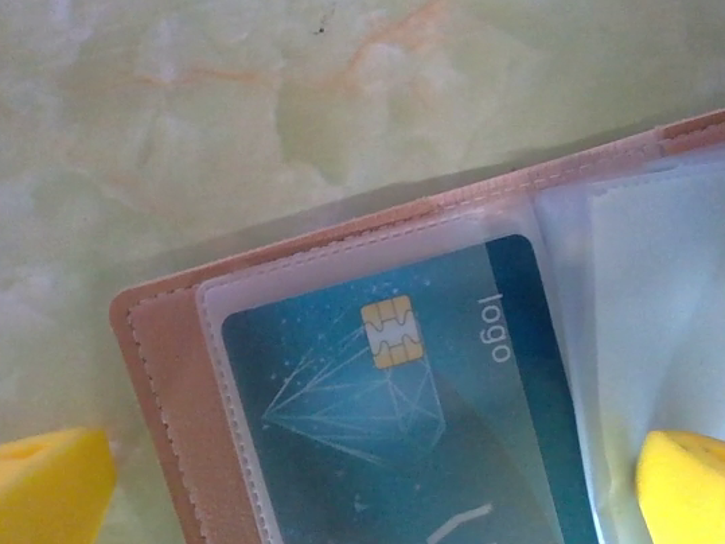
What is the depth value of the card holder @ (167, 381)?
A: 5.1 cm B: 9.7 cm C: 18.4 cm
B
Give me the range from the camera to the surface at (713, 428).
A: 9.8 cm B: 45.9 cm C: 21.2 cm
A
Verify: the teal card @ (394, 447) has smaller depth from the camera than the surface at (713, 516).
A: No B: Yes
A
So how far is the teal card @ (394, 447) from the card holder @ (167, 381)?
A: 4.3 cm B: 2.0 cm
A
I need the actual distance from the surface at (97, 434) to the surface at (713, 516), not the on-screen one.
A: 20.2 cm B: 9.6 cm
B
